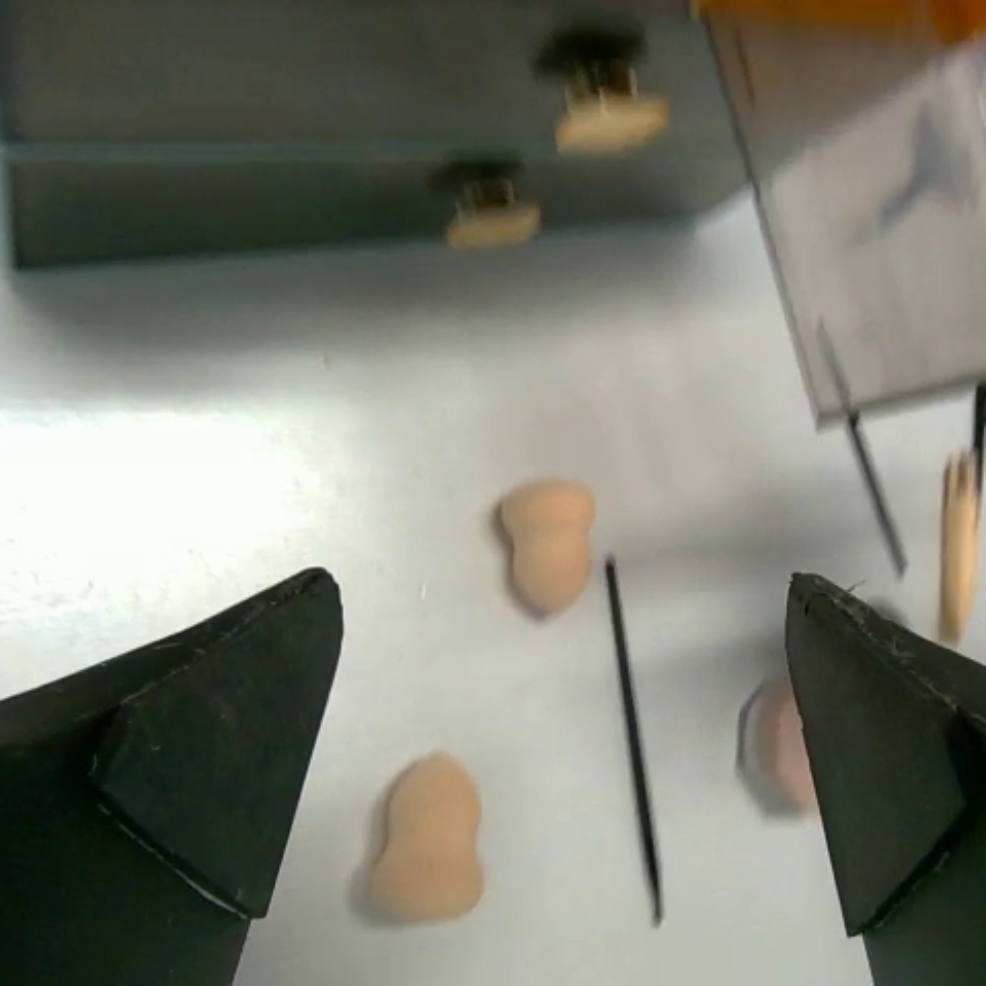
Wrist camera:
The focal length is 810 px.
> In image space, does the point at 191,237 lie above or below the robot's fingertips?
Above.
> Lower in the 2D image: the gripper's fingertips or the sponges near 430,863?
The sponges near 430,863.
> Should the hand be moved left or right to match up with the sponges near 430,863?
Left.
